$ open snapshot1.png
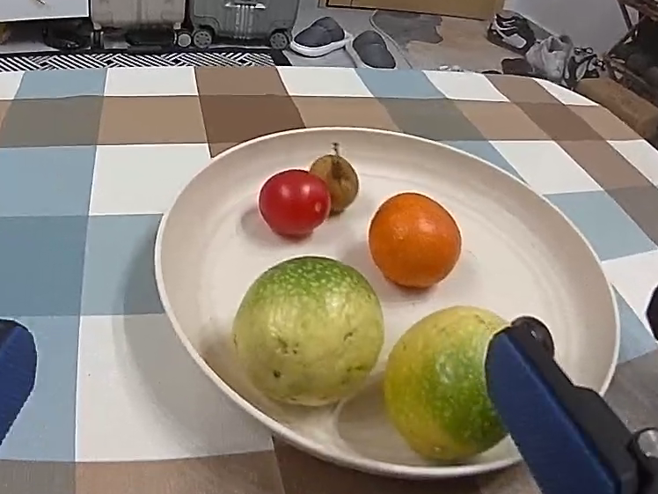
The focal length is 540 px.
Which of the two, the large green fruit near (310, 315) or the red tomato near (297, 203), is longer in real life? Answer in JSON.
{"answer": "large green fruit"}
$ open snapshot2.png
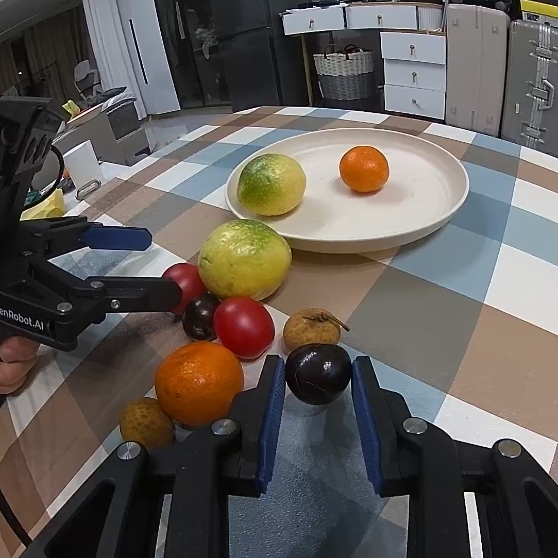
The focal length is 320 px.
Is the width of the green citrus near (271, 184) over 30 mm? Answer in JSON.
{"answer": true}
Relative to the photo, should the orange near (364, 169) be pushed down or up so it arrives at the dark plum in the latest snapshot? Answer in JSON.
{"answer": "down"}
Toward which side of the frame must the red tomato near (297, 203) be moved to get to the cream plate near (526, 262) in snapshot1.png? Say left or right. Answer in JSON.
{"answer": "right"}
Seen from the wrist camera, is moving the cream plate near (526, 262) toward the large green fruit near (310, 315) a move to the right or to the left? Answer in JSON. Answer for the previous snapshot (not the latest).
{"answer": "left"}
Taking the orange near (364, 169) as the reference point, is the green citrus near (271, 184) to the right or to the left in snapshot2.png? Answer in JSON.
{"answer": "left"}
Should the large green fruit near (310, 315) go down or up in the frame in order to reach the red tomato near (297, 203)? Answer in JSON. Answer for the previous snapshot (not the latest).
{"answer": "up"}
